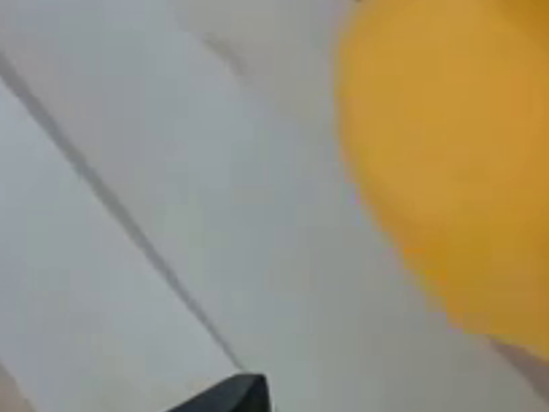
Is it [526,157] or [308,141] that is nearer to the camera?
[526,157]

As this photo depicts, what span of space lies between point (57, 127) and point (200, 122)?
0.04 m

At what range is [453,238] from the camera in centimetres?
13.5

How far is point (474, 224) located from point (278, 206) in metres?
0.07

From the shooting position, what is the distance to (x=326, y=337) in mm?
186

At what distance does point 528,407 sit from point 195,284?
8.0 centimetres

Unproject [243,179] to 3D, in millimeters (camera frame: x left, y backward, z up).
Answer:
(6, -205, 6)

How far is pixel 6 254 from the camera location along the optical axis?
8.95 inches

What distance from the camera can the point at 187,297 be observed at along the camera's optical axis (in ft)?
0.67

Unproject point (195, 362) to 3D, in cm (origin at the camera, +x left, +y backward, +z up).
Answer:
(1.7, -19.8, -3.5)

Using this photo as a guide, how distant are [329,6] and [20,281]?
98 millimetres

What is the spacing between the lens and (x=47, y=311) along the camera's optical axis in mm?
218

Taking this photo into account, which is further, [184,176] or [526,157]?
[184,176]

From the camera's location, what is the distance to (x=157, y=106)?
219 millimetres

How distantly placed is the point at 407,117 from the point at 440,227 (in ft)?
0.06

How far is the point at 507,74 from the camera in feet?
0.43

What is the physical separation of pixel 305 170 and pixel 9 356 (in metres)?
0.08

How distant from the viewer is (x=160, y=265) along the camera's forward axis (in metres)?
0.21

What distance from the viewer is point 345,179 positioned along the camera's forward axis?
0.635 feet

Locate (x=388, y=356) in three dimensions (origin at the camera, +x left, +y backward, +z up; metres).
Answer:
(-0.024, -0.179, -0.031)
